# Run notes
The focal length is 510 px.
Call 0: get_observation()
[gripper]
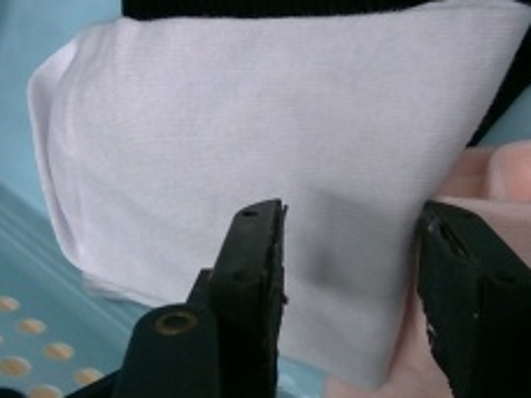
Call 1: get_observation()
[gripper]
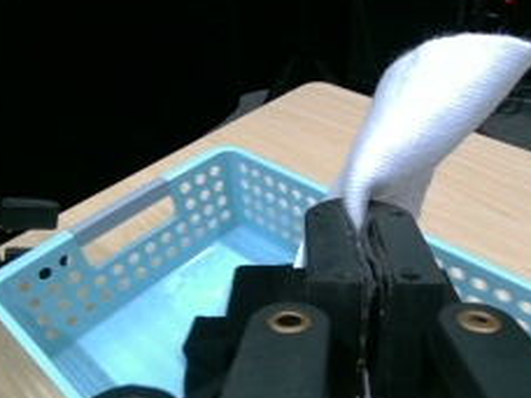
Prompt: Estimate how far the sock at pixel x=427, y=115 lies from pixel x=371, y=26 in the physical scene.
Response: around 64.3 in

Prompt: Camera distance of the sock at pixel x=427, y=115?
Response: around 4.1 in

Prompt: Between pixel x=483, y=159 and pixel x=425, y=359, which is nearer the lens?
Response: pixel x=425, y=359

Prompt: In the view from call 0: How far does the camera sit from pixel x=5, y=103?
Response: around 8.4 in

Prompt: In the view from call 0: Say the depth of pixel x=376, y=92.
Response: around 3.9 in

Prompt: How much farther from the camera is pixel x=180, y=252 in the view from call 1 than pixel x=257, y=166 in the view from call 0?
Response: 12.2 in

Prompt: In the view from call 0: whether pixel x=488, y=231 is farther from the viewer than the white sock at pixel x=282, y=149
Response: no

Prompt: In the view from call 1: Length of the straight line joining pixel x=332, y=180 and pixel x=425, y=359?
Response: around 17.5 in

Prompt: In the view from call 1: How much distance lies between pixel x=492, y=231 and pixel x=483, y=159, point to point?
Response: around 4.5 in

